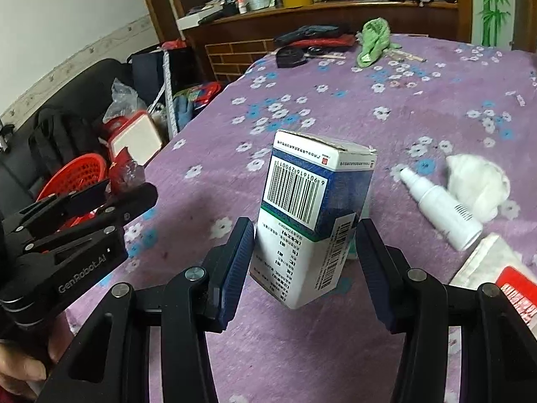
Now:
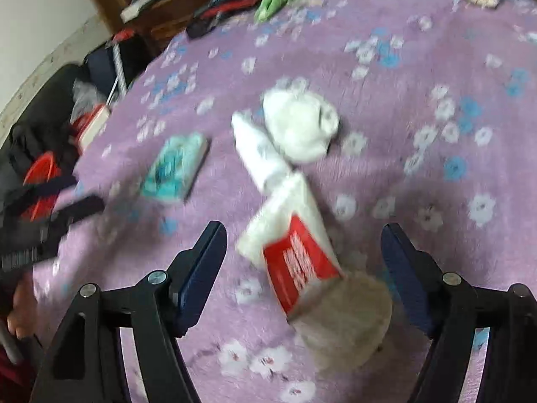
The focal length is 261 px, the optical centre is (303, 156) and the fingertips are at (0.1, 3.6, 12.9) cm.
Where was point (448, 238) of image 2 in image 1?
out of view
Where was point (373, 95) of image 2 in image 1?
[506, 164]
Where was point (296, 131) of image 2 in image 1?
[486, 196]
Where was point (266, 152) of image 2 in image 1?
[468, 213]
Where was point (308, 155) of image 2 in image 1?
[488, 217]
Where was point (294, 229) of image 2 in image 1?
[507, 279]
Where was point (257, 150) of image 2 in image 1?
[457, 210]
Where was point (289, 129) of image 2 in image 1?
[482, 194]
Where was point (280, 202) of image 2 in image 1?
[482, 257]
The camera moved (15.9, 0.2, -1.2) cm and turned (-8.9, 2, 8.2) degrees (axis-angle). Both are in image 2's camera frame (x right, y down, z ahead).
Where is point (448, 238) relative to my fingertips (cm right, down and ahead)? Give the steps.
In image 1: out of view, so can't triangulate
Depth ≈ 14.9 cm
Right of the camera ≈ 9.7 cm
Down from the camera ≈ 5.5 cm
Offset = (right, down, depth) - fingertips = (9.7, 5.5, 14.9) - (0.1, 3.6, 12.9) = (9.6, 1.9, 2.0) cm
Between the fingers? no
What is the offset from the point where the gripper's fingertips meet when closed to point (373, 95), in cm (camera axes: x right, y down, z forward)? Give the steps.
In image 1: (506, 164)
Lens distortion: too large to triangulate
Depth ≈ 25.4 cm
Right of the camera ≈ 7.2 cm
Down from the camera ≈ -6.3 cm
Offset = (right, down, depth) - fingertips = (7.2, -6.3, 25.4) - (0.1, 3.6, 12.9) = (7.1, -9.9, 12.5) cm
Between the fingers? no
